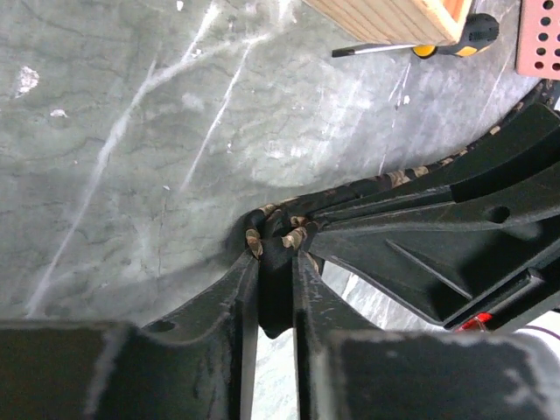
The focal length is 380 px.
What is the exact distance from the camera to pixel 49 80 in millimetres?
99

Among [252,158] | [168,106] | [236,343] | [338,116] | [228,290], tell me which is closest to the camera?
[236,343]

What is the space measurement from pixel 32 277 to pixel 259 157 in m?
0.09

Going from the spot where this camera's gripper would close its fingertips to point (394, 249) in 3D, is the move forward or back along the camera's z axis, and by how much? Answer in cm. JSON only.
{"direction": "forward", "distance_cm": 2.2}

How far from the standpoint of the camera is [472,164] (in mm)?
165

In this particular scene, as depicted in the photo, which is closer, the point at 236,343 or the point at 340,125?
the point at 236,343

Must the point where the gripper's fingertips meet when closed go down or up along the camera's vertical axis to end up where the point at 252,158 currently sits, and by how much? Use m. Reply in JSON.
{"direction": "up", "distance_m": 0.040}

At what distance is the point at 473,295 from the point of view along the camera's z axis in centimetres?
16.8

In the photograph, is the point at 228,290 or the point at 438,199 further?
the point at 438,199

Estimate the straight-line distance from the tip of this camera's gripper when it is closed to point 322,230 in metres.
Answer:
0.03

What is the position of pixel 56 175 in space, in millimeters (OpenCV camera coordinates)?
(-62, -10, 106)

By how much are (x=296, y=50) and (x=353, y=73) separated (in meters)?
0.04

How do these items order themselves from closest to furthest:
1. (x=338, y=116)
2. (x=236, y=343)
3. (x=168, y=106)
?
(x=236, y=343) → (x=168, y=106) → (x=338, y=116)

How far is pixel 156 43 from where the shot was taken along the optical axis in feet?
0.38

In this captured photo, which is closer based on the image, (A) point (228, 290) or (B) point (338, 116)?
(A) point (228, 290)

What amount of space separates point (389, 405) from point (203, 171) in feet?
0.40

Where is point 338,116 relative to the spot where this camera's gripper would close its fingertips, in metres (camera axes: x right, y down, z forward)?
(0.030, -0.066, 0.042)

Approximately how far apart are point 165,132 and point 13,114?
42 mm

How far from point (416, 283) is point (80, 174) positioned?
15.2cm

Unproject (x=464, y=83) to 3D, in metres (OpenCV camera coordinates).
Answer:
(0.149, -0.102, 0.299)

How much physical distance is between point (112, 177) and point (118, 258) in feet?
0.09

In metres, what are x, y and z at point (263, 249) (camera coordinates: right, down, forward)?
(-0.006, 0.015, 0.139)

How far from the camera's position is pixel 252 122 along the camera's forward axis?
152 mm

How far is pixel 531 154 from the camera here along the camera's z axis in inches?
6.05

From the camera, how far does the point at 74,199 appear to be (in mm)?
112

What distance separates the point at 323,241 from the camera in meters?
0.17

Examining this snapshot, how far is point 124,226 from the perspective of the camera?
126mm
